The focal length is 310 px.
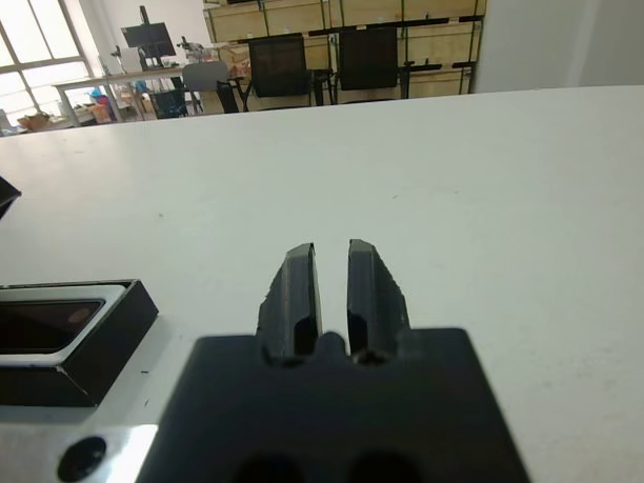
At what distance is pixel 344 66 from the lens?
2.309 m

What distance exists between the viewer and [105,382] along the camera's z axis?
11.4 cm

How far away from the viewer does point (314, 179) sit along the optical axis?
286 millimetres

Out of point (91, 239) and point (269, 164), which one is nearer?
point (91, 239)

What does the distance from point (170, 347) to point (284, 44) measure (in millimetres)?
2709

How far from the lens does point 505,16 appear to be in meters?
2.072

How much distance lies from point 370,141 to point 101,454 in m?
0.357

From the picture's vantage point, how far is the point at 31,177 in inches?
15.65

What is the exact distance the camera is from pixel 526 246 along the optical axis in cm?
16.3

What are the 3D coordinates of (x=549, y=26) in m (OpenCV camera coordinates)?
(1.473, -1.392, 1.997)

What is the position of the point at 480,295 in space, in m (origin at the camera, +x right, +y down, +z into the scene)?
(0.071, 0.024, 0.135)

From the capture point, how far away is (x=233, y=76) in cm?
249.9

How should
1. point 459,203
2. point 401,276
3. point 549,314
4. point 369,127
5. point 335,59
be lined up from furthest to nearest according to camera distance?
1. point 335,59
2. point 369,127
3. point 459,203
4. point 401,276
5. point 549,314

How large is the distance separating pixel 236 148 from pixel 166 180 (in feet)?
0.348

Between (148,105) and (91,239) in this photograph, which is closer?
(91,239)

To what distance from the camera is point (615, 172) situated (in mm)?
237

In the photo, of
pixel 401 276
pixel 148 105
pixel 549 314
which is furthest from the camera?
pixel 148 105

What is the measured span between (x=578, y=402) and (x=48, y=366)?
16.9cm

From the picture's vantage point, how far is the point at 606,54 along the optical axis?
6.292 ft

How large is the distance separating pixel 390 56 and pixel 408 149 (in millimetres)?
2257

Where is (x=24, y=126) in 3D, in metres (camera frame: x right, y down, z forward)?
(-2.822, -1.088, 3.097)

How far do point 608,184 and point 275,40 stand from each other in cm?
265.5
